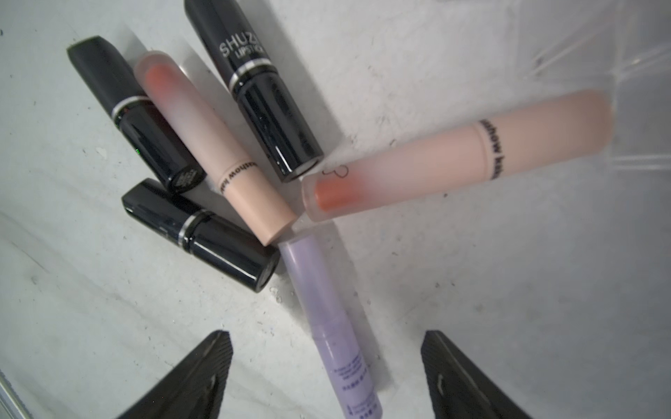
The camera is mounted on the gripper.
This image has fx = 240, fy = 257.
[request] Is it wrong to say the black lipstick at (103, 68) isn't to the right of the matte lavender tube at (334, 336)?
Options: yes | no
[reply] no
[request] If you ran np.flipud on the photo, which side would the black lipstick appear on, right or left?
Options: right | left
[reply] left
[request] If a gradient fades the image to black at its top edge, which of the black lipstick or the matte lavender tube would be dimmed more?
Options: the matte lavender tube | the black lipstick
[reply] the black lipstick
